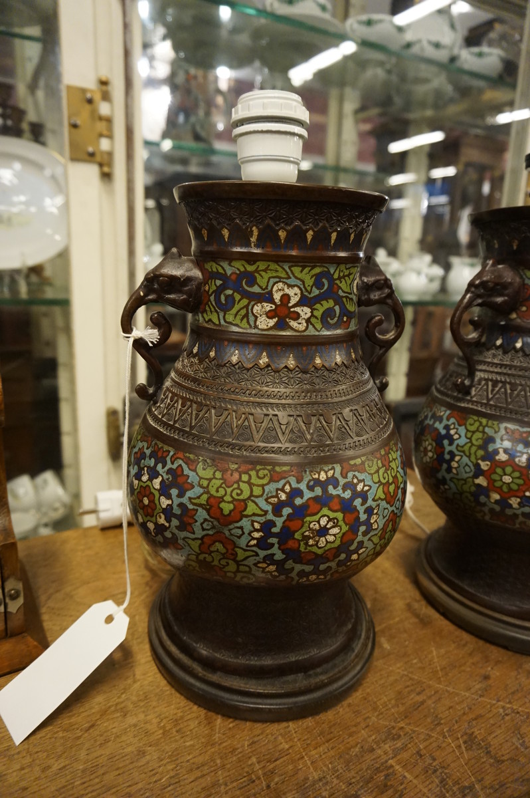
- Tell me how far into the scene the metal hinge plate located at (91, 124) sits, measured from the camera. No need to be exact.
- 23 in
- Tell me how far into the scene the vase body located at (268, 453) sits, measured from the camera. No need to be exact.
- 16 in
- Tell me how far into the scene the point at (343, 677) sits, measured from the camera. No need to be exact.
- 18 in
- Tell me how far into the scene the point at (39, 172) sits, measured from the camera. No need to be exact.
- 26 in
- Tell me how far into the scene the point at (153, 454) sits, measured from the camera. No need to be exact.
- 17 in
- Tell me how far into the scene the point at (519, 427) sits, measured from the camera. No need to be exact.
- 19 in
